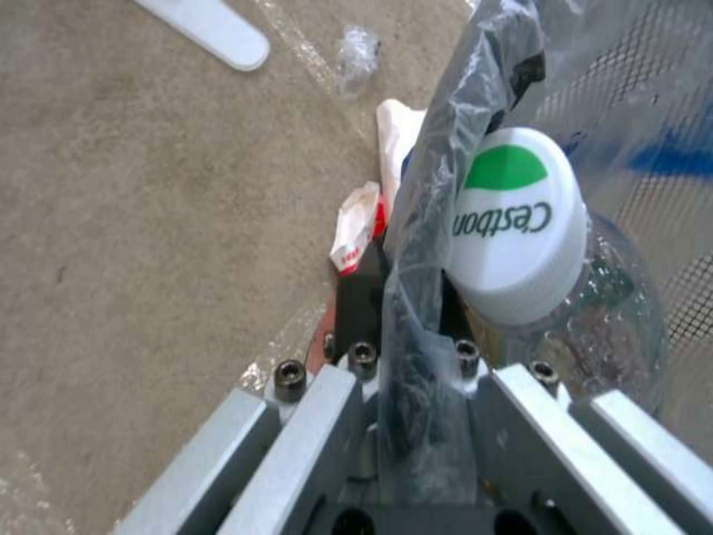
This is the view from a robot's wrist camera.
Question: whats closer to the camera the point at [112, 33] or the point at [60, 303]
Tell me briefly.
Answer: the point at [60, 303]

Question: Is the point at [313, 113] nearer the camera than the point at [81, 374] is?
Answer: No

Question: what's the real distance the point at [103, 407] to the point at [60, 303]
Tell me briefly.
Answer: roughly 0.096 metres

Question: Distance of the point at [56, 373] from the lens? Tell me briefly.
Answer: Somewhere near 0.350 metres.

Question: Depth reading at the point at [103, 407]? Tell me briefly.
Answer: 0.354 metres or so.

Question: Straight-line distance, the point at [112, 33] to the point at [313, 113]? Tell me briefly.
Answer: 0.294 metres or so.

